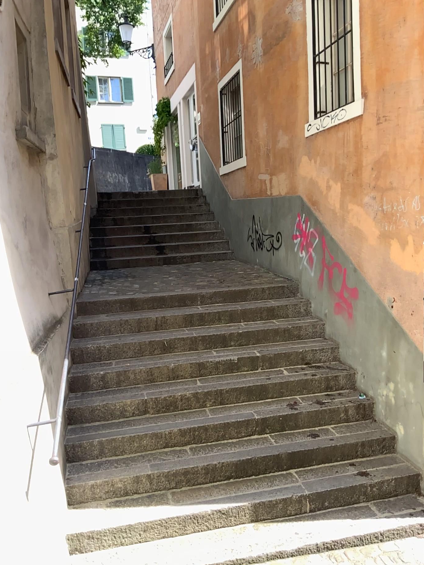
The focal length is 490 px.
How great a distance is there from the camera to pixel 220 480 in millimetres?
3598

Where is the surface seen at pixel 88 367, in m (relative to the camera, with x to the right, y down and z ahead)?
(-1.11, 0.77, 4.43)

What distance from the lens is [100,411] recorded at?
160 inches

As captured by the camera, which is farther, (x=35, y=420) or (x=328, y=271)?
(x=328, y=271)

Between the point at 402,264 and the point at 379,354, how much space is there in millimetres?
789

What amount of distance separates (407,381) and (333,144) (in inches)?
88.9

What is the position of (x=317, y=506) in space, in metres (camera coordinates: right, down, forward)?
(0.76, 1.61, 3.53)

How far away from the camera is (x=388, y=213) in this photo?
3.86 metres

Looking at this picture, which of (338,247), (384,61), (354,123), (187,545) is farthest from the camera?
(338,247)

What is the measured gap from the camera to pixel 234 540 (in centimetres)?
321

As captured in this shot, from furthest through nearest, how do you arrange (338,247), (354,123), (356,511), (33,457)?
1. (338,247)
2. (354,123)
3. (356,511)
4. (33,457)

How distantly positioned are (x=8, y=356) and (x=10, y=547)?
955 mm

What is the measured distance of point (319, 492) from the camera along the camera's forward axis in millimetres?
3490

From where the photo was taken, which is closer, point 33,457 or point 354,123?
point 33,457

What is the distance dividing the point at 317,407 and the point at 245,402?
61 centimetres

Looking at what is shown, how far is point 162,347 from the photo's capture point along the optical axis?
471cm

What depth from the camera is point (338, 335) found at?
4.83m

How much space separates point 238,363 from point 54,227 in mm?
2301

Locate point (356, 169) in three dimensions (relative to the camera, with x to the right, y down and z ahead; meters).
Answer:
(1.26, -0.98, 4.28)

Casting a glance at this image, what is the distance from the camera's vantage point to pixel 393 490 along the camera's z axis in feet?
12.0

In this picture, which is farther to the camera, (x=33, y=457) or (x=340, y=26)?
(x=340, y=26)

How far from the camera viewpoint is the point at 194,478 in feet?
11.8

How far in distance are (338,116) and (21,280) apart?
10.2 ft
